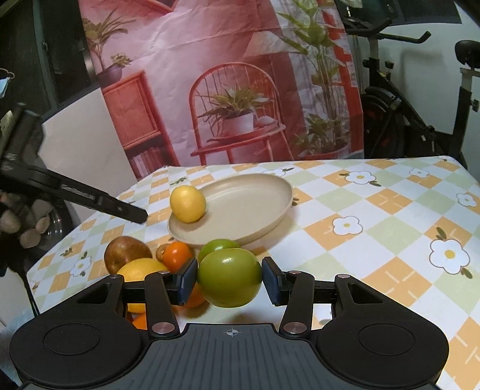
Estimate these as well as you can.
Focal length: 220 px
How broad is the big lemon at [187, 201] in mm? No need to be exact.
Answer:
57 millimetres
Give me the depth of the beige plate. I need it in mm. No need to be exact.
Answer:
354 millimetres
How far is the big lemon at [187, 201] to the brown fruit at [124, 249] in mm? No need to be exact.
Answer:
125 millimetres
